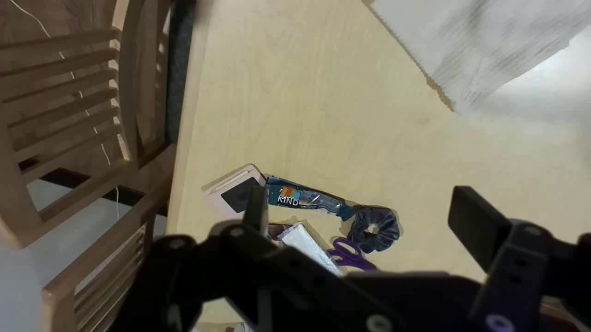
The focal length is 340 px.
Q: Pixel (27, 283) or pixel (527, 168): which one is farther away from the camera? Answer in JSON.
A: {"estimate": "pixel (27, 283)"}
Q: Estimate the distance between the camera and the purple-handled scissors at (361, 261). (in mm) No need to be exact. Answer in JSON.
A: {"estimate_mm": 673}
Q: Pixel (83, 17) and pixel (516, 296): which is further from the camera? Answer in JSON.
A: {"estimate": "pixel (83, 17)"}
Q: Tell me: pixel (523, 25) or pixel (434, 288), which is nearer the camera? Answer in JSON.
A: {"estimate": "pixel (434, 288)"}
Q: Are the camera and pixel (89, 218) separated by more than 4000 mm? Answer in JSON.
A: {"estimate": false}
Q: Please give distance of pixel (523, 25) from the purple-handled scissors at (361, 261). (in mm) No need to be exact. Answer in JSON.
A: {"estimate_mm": 469}
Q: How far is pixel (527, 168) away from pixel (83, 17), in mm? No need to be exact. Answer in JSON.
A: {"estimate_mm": 1363}
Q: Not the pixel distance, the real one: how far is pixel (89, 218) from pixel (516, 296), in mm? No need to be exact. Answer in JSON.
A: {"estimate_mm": 1713}
